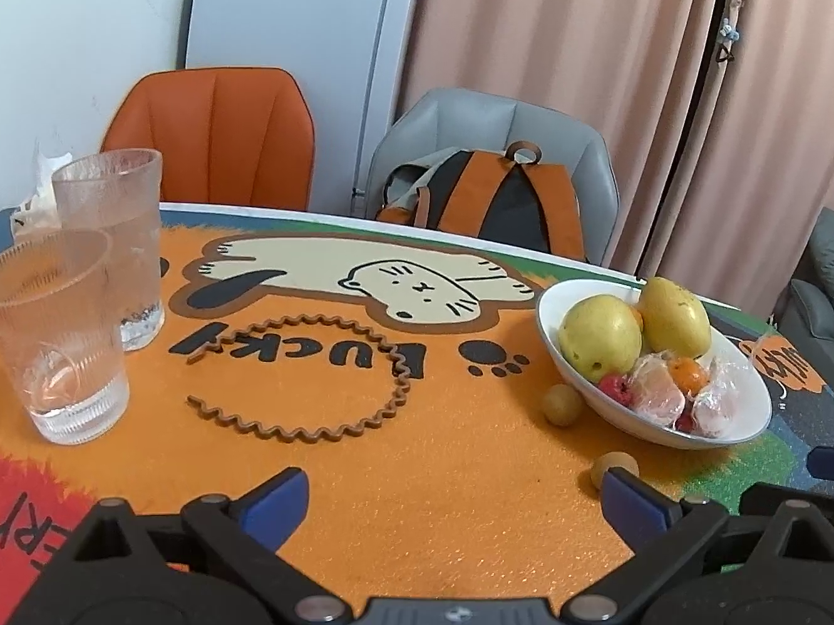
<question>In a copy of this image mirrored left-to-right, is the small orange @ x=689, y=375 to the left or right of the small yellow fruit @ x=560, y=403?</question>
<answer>left</answer>
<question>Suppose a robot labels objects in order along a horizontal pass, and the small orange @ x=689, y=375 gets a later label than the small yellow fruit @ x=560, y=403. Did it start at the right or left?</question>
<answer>left</answer>
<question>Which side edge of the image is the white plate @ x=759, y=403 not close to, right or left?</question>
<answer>left</answer>
